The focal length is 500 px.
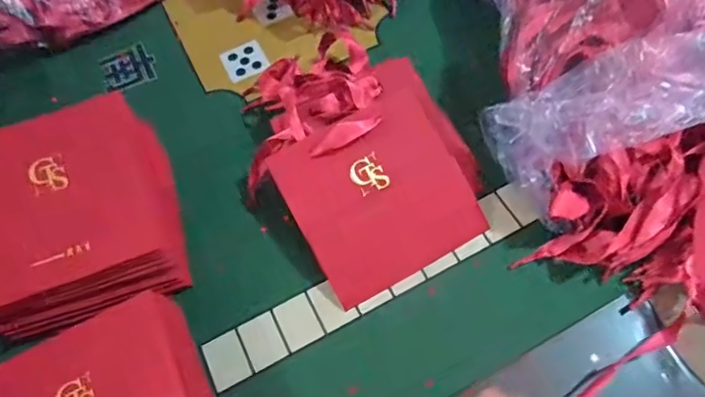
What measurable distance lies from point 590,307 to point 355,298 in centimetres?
18.6

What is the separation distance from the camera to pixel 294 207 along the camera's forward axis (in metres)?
0.401

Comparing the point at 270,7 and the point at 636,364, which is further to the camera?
the point at 270,7

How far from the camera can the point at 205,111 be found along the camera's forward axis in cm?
60.7

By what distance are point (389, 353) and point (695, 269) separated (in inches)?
9.11

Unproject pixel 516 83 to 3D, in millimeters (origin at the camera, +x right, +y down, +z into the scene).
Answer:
(136, -95, 410)

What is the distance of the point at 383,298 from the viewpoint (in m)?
0.401

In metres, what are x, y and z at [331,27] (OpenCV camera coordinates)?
(-0.023, -0.181, 0.526)

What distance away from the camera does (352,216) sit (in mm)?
407

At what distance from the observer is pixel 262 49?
52.8 cm

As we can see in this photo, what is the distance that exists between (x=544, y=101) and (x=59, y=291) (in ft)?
1.270

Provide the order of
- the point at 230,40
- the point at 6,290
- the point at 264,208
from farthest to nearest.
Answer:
the point at 230,40, the point at 264,208, the point at 6,290

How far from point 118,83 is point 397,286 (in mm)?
357

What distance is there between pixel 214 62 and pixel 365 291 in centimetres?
29.4

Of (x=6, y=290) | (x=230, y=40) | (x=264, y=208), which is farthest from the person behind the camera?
(x=230, y=40)

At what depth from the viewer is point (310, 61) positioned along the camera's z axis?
1.669ft

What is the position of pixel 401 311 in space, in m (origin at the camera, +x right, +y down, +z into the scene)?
(0.039, 0.091, 0.400)

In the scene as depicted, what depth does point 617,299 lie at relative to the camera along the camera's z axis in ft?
1.267

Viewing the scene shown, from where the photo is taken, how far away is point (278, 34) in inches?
21.14

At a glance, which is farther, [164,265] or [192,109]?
[192,109]

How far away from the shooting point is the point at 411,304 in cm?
40.3

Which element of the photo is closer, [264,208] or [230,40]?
[264,208]

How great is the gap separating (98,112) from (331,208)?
207 millimetres
